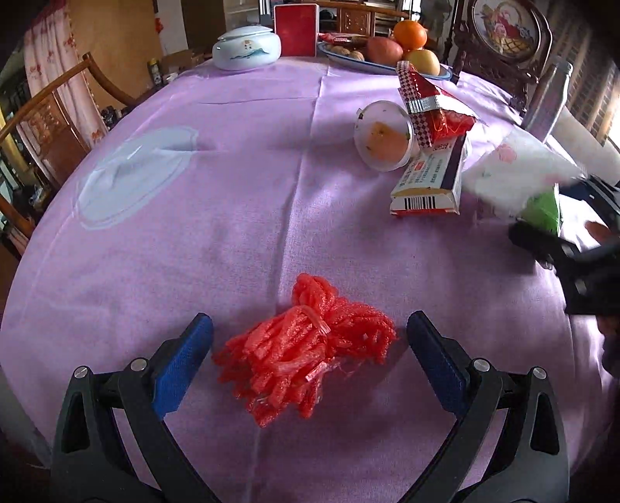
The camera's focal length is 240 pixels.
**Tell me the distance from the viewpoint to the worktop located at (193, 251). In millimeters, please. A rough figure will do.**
Maybe 134 mm.

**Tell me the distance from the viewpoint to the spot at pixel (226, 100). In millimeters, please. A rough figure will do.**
Maybe 256 mm.

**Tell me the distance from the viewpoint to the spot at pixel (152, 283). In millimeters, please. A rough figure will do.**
Maybe 121 mm.

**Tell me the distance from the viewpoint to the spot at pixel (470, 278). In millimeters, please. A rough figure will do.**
Maybe 125 mm.

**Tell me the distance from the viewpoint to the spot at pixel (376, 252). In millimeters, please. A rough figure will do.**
Maybe 135 mm.

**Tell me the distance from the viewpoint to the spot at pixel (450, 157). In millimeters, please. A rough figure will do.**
Maybe 136 mm.

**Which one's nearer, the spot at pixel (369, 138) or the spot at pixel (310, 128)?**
The nearer one is the spot at pixel (369, 138).

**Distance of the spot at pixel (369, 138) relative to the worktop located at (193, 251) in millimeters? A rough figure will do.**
I'd say 154 mm.

